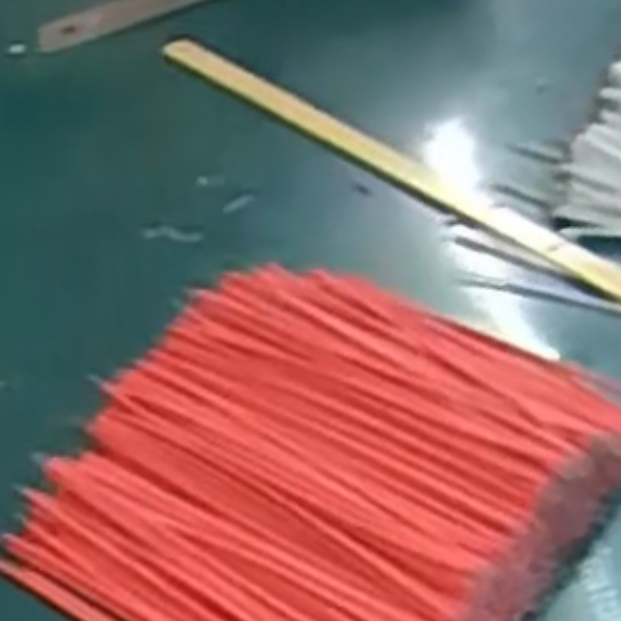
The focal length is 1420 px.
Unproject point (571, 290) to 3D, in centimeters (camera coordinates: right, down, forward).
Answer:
(5.8, -0.4, 31.3)

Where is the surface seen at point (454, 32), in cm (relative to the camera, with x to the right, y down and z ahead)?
(4.9, -9.4, 48.5)

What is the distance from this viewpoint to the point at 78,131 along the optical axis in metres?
0.391

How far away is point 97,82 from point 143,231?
9.2 centimetres

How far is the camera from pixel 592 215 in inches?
12.89

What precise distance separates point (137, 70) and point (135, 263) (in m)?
0.088

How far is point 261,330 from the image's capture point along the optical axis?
274 mm

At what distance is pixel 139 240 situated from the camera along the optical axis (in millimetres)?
335

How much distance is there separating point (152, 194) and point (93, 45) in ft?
0.286

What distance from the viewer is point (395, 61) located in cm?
48.7

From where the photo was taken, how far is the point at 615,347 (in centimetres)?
29.8

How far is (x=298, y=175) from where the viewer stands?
35.5cm

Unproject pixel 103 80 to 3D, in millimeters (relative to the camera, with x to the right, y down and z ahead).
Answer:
(-58, -65, 410)

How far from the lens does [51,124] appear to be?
15.43 inches

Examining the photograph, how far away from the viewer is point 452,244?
33.2cm

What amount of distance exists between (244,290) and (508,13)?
0.762 feet

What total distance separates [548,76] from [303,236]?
7.61 inches
